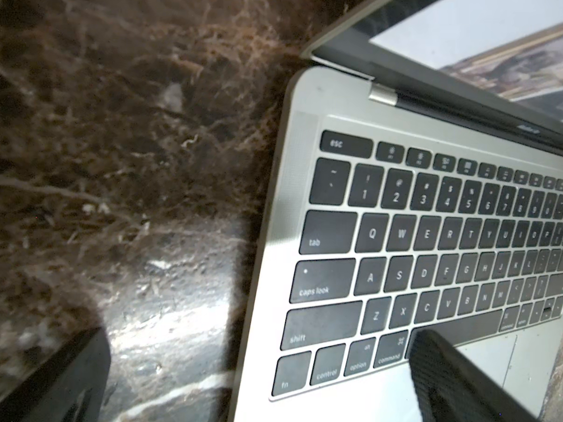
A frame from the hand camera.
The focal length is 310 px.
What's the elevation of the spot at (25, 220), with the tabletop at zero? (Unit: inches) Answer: 0.0 inches.
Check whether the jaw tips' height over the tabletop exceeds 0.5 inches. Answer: Yes.
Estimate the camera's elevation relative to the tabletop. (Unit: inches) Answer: 3.8 inches.
